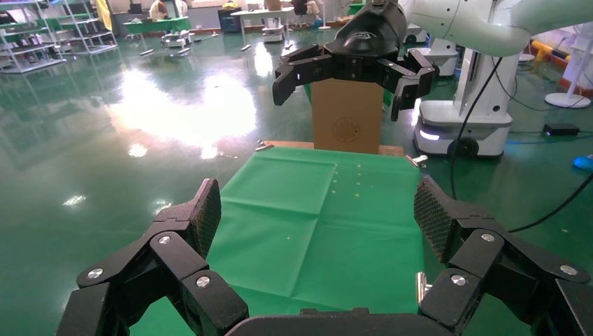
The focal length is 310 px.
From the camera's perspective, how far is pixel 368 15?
0.30 meters

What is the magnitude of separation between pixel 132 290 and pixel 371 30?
29.3 centimetres

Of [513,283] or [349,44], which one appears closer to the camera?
[513,283]

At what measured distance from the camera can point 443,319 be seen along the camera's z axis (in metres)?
0.07

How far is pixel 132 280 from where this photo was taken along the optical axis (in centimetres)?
9.5

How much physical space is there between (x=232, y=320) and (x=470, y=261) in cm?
7.2

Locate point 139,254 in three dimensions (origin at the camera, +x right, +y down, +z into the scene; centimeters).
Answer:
(-5.3, 2.8, 10.2)

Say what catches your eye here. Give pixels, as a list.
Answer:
- small cardboard box (346, 122)

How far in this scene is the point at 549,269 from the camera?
90 mm

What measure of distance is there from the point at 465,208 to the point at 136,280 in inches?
4.90

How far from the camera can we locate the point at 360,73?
0.31m

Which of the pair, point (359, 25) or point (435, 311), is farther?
point (359, 25)

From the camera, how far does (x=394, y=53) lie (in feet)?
0.97

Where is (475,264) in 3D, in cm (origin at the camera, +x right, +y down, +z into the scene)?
(5.3, 2.8, 9.1)

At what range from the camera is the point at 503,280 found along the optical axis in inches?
3.89

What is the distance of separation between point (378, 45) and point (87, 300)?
0.29 m

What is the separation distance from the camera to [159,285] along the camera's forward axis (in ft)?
0.34

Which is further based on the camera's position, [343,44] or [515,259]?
[343,44]
